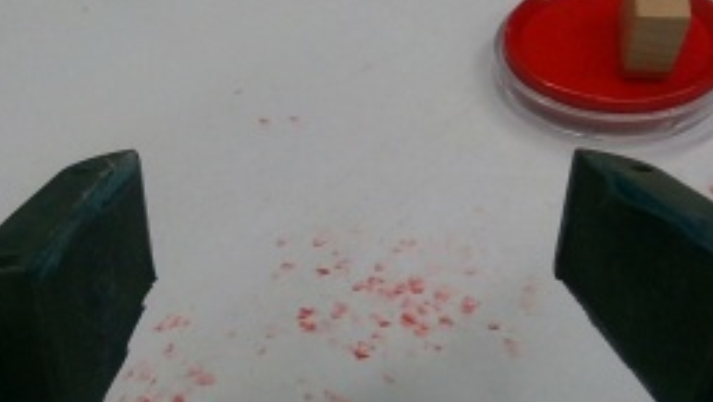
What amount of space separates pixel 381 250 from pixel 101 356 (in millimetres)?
113

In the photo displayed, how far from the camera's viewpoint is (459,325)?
0.168m

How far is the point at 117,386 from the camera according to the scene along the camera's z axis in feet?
0.549

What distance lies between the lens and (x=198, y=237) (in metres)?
0.201

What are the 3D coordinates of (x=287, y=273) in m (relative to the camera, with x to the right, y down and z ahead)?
(-0.022, 0.023, 0.187)

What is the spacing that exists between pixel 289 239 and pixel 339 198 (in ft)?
0.075

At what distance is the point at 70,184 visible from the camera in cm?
9.1

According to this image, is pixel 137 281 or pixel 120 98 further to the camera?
pixel 120 98

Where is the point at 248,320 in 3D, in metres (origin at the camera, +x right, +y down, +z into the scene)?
(-0.033, 0.036, 0.177)

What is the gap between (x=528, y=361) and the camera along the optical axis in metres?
0.159

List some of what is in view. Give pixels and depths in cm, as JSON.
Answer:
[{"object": "red dish", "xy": [570, 42], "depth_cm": 22.0}, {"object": "wooden block", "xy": [656, 12], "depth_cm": 18.5}]

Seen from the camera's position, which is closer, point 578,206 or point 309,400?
point 578,206

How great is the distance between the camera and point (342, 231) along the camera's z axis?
0.195m

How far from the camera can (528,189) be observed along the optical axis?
0.197 meters

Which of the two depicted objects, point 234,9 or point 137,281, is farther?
point 234,9

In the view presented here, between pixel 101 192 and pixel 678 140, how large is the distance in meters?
0.184

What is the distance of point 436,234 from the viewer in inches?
7.48

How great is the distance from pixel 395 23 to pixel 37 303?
223 millimetres
